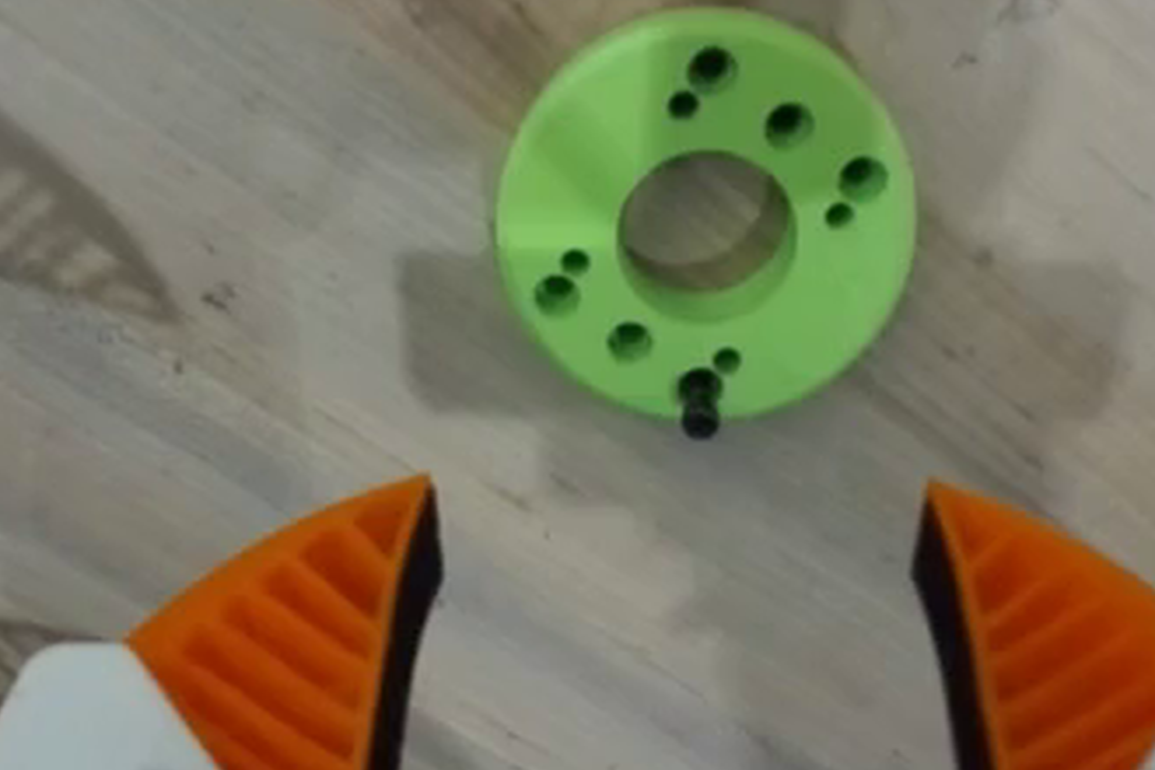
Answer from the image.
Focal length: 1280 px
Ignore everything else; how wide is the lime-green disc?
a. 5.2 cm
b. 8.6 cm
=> b. 8.6 cm
